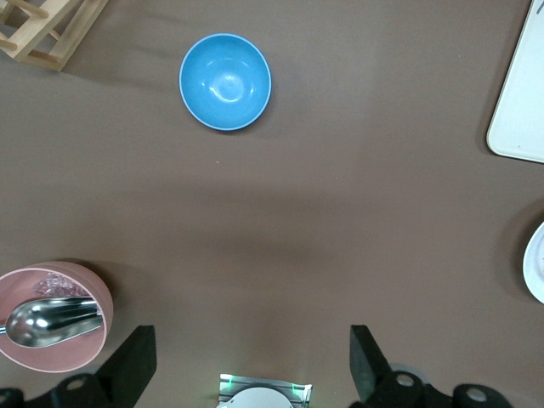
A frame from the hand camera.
Determine if the end effector, advanced 8in along its pointing direction, would still be short of the blue bowl near [225, 80]. (Y/N)
Y
how to center the jaws on the blue bowl near [225, 80]? left or right, up or down, how much
Answer in a sentence.
The horizontal and vertical correction to target the blue bowl near [225, 80] is 2.6in to the left and 9.0in up.
